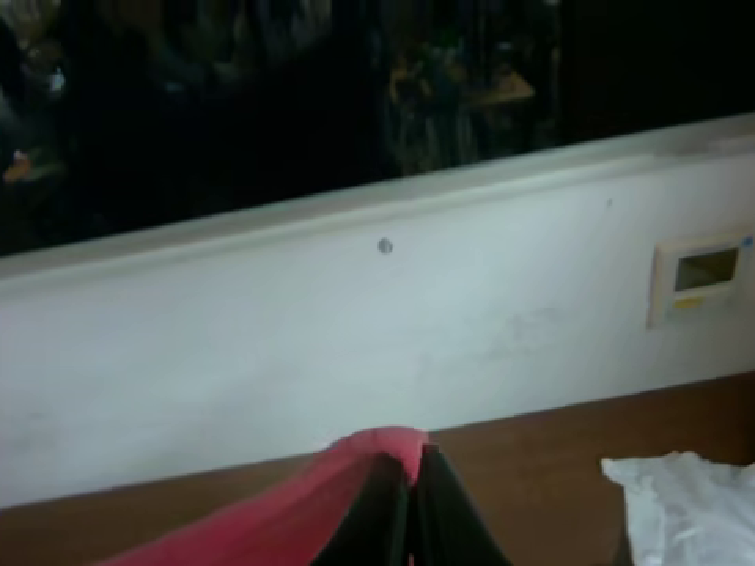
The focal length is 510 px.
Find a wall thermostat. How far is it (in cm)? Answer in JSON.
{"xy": [702, 264], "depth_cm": 67.0}
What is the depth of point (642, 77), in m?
0.590
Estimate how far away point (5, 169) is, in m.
0.578
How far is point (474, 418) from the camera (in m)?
0.796
